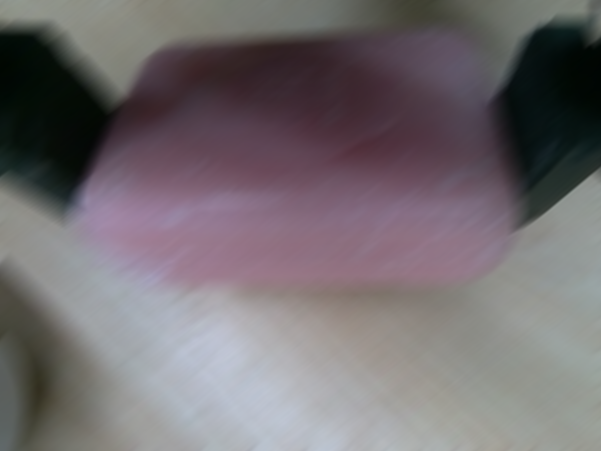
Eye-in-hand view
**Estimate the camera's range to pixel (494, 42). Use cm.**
12.3

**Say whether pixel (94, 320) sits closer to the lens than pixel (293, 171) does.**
no

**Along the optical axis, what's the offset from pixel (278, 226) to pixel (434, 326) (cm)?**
4.3

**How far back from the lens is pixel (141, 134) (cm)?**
7.2

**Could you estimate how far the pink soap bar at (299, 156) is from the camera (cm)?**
6.4

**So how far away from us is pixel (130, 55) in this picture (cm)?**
13.4

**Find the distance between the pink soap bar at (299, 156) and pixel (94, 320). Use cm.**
8.3

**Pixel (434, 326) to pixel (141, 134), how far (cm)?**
8.3

